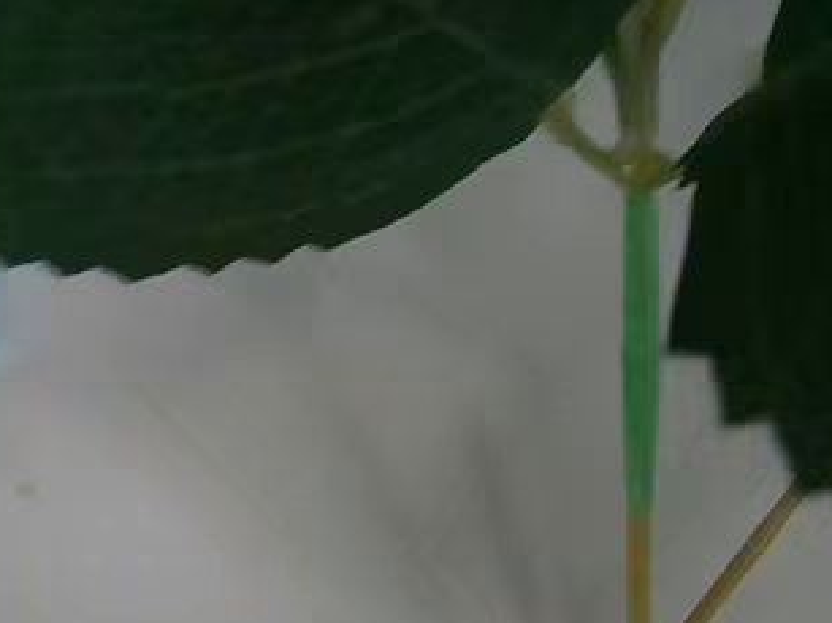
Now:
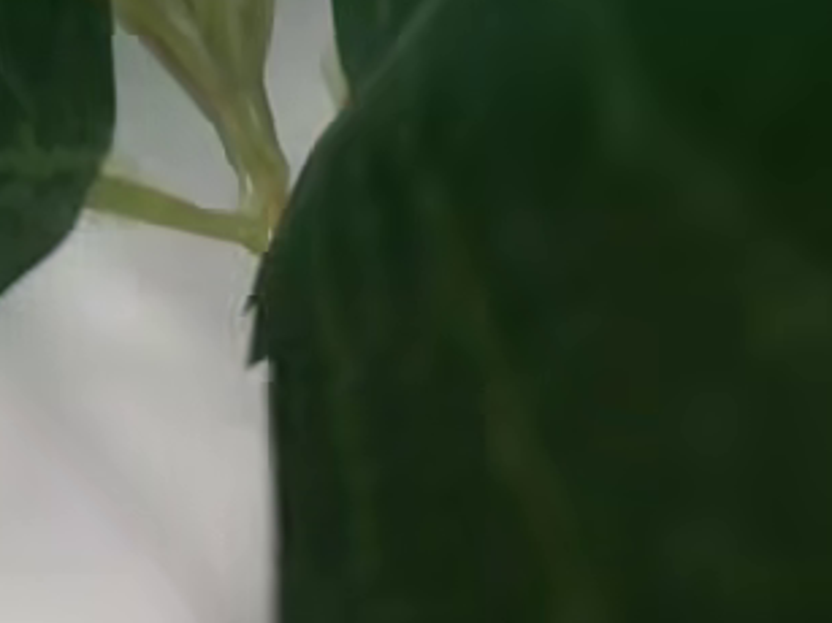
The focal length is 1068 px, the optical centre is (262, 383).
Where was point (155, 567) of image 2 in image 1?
[347, 436]
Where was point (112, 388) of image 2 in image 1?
[336, 285]
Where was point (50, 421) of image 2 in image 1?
[283, 306]
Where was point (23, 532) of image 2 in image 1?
[246, 396]
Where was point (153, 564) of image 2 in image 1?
[345, 433]
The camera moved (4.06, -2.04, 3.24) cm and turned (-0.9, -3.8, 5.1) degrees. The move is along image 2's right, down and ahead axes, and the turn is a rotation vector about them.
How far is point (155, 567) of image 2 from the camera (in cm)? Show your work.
Same point in image 1: (347, 436)
Lens distortion: small
Without the rotation = (347, 436) rotated by (0.9, 3.8, -5.1) degrees = (422, 409)
Disparity in x = 422 - 155 = 267 px
Pixels from centre = 422 - 262 = 160 px
Depth = (focal length * move right - pixels from centre * move ahead) / disparity = (1068 * 4.06 - 160 * 3.24) / 267 = (4336.08 - 518.4) / 267 = 3817.68 / 267 = 14.3 cm
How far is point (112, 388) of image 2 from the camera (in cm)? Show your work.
Same point in image 1: (336, 285)
Lens distortion: small
Without the rotation = (336, 285) rotated by (0.9, 3.8, -5.1) degrees = (398, 258)
Disparity in x = 398 - 112 = 286 px
Pixels from centre = 398 - 262 = 136 px
Depth = (focal length * move right - pixels from centre * move ahead) / disparity = (1068 * 4.06 - 136 * 3.24) / 286 = (4336.08 - 440.64) / 286 = 3895.44 / 286 = 13.6 cm
